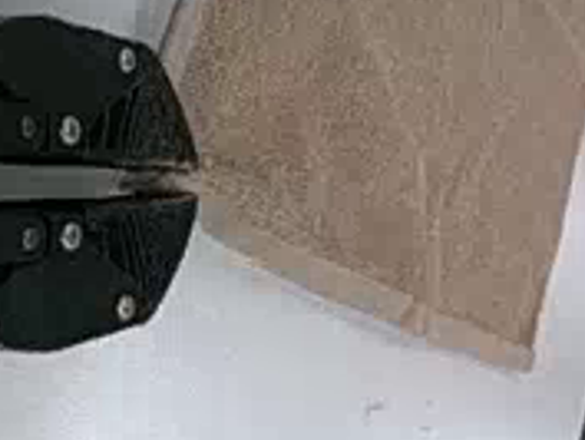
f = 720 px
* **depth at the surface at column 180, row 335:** 242 mm
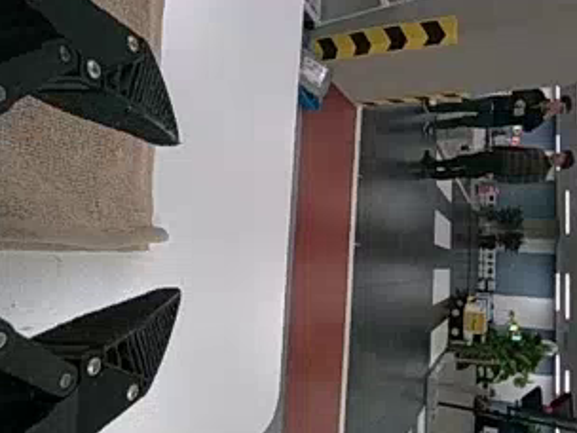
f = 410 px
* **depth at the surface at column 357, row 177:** 3135 mm
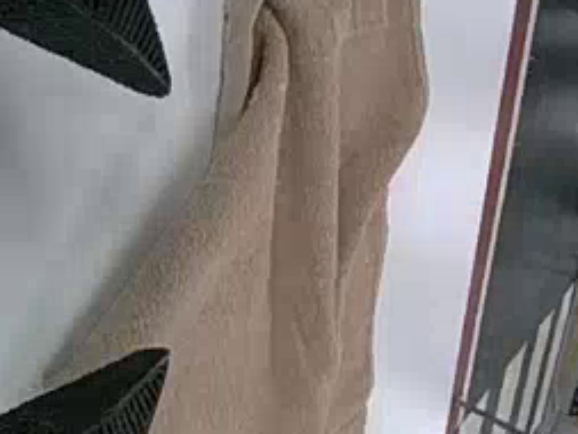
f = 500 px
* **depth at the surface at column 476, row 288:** 3146 mm
